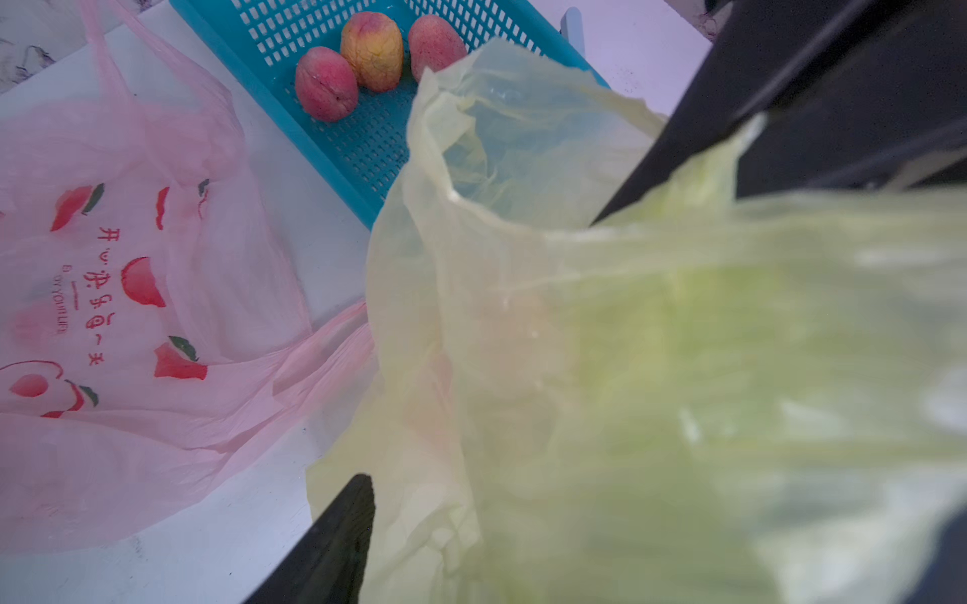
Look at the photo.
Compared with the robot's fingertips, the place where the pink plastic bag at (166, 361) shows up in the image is higher.
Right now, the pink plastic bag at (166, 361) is 14 inches from the gripper tips.
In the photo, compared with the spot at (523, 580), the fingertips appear higher.
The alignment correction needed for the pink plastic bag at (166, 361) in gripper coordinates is 11 inches to the left and 4 inches down.
